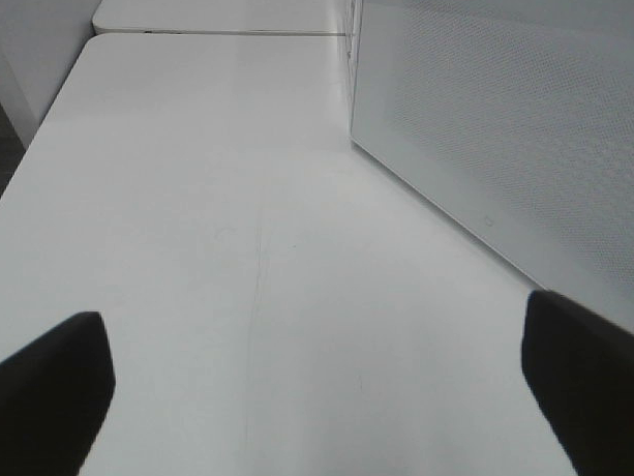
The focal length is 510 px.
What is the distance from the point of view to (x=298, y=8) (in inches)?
29.62

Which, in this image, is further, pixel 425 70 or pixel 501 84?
pixel 425 70

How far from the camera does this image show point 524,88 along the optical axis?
13.64 inches

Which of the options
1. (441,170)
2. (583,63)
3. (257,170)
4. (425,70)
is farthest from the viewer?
(257,170)

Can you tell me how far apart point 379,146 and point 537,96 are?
19.2 cm

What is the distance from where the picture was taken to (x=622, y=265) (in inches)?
14.04

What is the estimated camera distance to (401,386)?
1.261 feet

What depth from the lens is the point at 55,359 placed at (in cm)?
9.9

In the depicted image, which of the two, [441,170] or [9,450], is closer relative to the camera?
[9,450]

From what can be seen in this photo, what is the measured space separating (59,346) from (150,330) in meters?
0.32

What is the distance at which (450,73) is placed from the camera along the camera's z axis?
39.1 centimetres

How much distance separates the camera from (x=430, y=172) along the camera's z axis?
0.47 metres

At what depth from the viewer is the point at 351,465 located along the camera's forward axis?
34.9 centimetres

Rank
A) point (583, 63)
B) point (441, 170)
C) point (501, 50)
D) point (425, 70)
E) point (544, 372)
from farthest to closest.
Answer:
point (441, 170)
point (425, 70)
point (501, 50)
point (583, 63)
point (544, 372)

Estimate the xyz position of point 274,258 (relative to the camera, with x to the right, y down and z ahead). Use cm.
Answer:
(-3.8, 1.8, 45.7)

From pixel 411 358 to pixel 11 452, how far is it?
34.1 cm

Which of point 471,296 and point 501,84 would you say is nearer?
point 501,84

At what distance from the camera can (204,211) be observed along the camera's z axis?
0.49 metres

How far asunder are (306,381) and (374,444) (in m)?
0.07

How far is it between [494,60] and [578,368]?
0.30 meters

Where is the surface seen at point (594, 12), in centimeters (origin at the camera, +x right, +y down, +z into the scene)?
(15.7, -12.8, 28.6)

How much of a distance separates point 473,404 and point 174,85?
1.599ft

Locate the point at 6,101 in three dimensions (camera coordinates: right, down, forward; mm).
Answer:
(-328, -144, 539)
